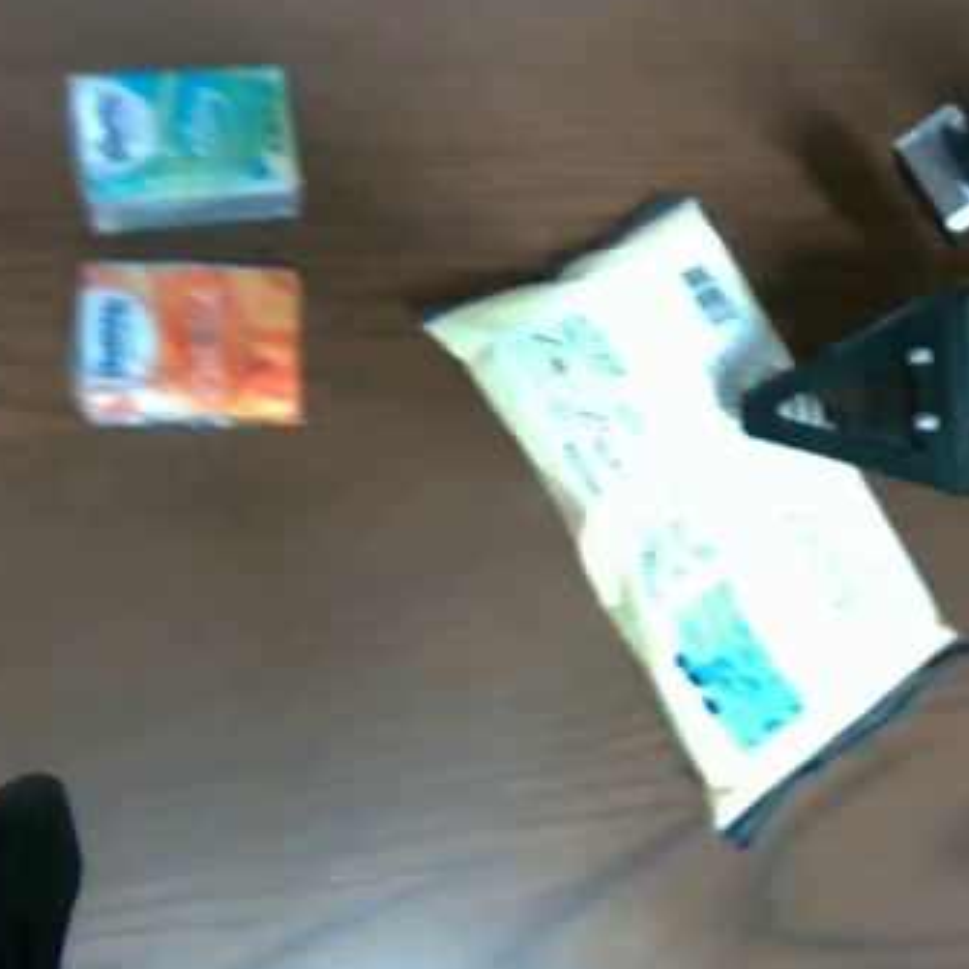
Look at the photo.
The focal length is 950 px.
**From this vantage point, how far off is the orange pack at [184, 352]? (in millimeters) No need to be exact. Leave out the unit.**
322

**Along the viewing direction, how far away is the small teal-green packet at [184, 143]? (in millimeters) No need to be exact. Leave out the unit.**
334

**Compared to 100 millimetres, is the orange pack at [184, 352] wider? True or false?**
false

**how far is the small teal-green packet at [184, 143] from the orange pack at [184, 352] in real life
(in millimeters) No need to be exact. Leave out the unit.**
77

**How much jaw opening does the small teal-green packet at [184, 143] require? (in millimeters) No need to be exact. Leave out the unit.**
75

